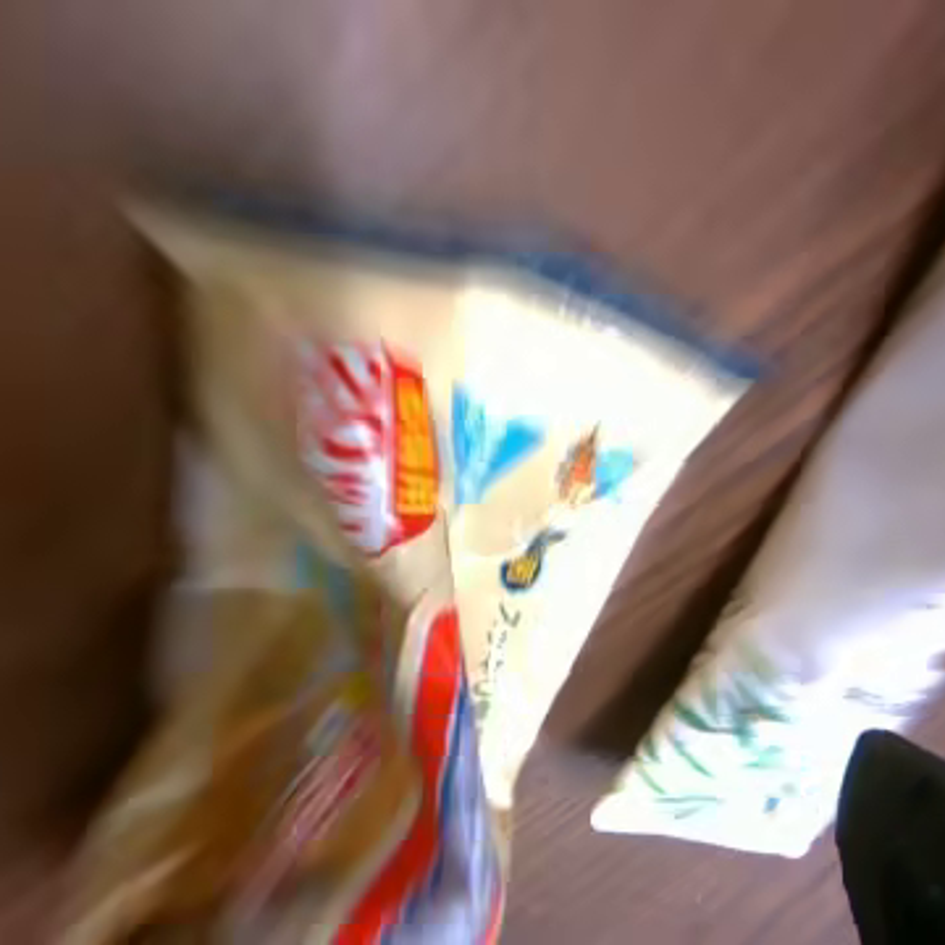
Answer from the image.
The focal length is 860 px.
1. Work out how far left or right the packet seen at (408, 528) is from the claw.
0.2 inches to the right
2. Along the approach vector, what's the offset from the TCP to the packet seen at (408, 528)?
(A) 3.6 inches
(B) 2.3 inches
(C) 1.4 inches
(B) 2.3 inches
